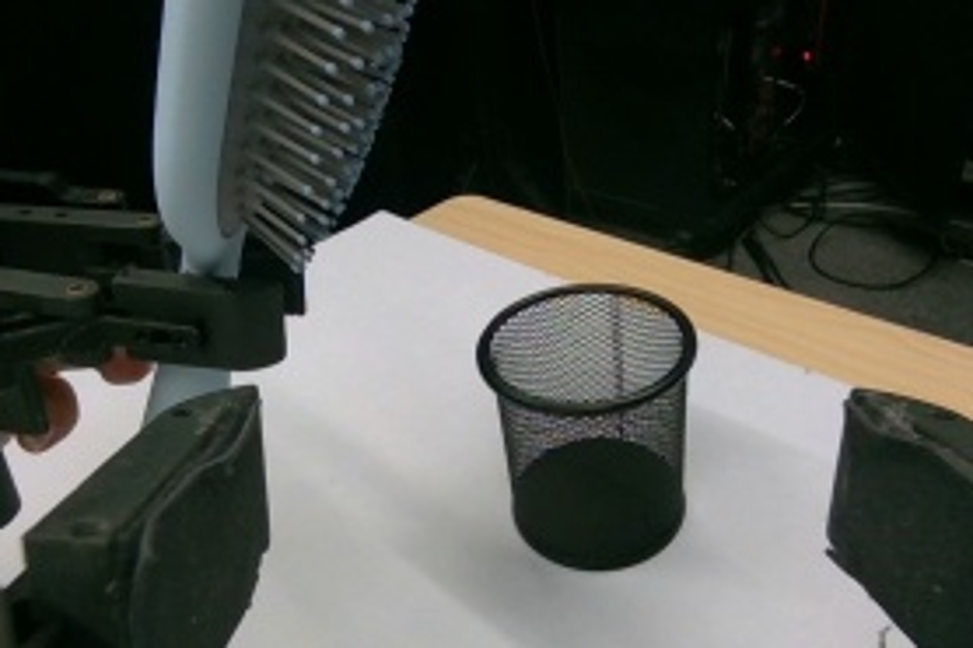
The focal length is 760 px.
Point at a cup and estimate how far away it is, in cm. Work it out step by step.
Position in the image: (589, 345)
Endpoints: (586, 285), (586, 569)
Size in the image = 569 - 285 = 284 px
Actual size: about 12.8 cm
Distance from the camera = focal length * actual size / size in the image = 760 * 12.8 / 284 = 34.3 cm
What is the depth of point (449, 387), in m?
0.464
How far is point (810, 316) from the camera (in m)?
0.503
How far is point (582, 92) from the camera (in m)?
1.659
